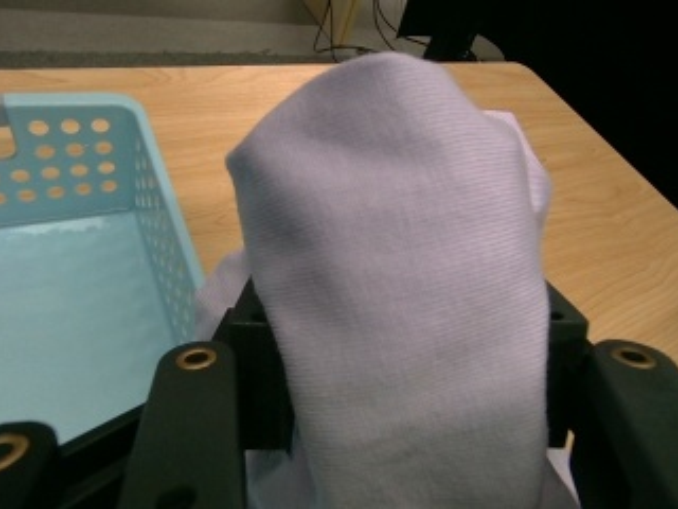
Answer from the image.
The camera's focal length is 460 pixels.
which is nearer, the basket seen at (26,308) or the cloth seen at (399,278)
cloth

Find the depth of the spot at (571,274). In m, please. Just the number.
0.407

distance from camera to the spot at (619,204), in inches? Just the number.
19.7

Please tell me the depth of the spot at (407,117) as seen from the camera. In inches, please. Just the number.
2.5

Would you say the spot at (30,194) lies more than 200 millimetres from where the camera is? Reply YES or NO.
YES

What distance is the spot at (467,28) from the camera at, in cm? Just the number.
147.6

